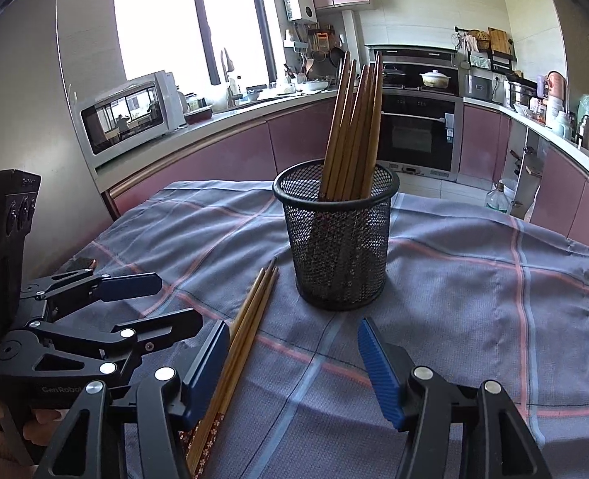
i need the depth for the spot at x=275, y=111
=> 105.3 cm.
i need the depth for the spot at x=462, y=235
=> 23.7 cm.
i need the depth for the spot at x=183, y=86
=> 129.5 cm.
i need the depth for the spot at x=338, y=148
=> 20.0 cm.
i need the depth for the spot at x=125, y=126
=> 65.6 cm.
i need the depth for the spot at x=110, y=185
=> 51.9 cm.
